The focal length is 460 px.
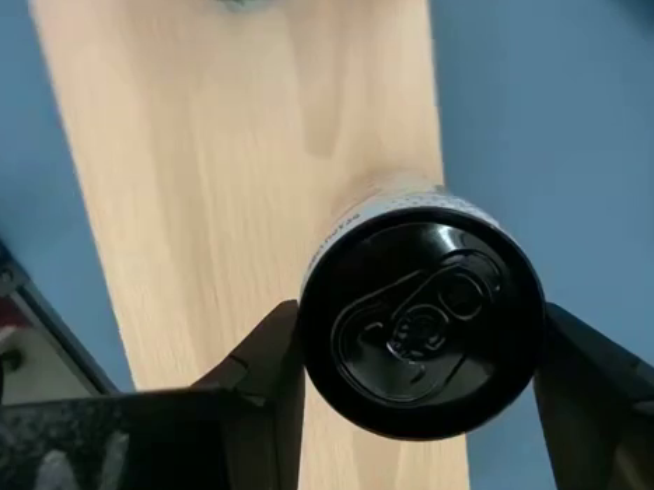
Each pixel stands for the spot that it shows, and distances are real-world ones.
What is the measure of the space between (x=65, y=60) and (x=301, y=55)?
11.9 centimetres

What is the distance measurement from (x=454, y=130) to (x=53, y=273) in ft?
0.93

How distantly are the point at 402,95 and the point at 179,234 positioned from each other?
0.14 meters

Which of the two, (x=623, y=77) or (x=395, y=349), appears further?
(x=623, y=77)

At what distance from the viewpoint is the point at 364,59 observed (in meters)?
0.23

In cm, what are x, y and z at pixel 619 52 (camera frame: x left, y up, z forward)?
(-17.5, 11.6, 25.1)

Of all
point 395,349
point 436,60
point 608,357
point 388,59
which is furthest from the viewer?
point 436,60

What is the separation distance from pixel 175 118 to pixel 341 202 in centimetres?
9.5

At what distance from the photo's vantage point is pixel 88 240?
0.32m

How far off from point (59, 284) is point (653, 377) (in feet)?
1.15

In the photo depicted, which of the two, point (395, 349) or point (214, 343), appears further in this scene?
point (214, 343)

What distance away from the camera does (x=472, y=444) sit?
0.985 feet

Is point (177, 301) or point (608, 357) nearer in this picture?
point (608, 357)

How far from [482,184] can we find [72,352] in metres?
0.30

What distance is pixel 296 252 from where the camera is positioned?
0.25 m

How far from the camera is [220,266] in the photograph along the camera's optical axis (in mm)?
255

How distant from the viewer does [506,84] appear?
0.869ft

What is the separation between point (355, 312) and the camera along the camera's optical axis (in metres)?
0.10

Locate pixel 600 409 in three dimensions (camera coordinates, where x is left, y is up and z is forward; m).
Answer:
(-0.043, -0.026, 0.066)

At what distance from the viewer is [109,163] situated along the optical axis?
0.25 m

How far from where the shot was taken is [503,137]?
0.881ft

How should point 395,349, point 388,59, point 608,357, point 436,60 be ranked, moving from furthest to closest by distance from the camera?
1. point 436,60
2. point 388,59
3. point 395,349
4. point 608,357

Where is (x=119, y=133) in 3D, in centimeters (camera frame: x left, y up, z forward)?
(10.6, 5.8, 24.8)
